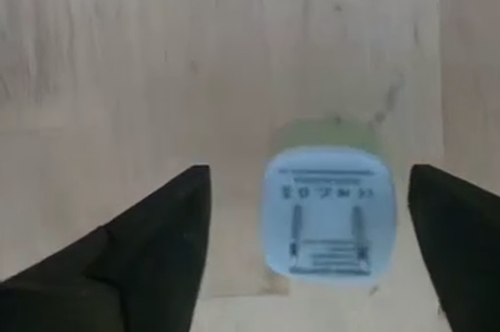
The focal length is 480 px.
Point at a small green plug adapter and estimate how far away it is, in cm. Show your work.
Location: (327, 214)
Edges: (265, 196), (393, 204)
Size in pixels = √((393 − 265)² + (204 − 196)²) = 128 px
Real size ≈ 2.7 cm
Depth = focal length × real size ÷ size in pixels = 480 × 2.7 ÷ 128 = 10.1 cm
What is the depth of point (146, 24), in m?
0.135
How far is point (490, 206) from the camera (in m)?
0.082
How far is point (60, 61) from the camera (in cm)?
13.9
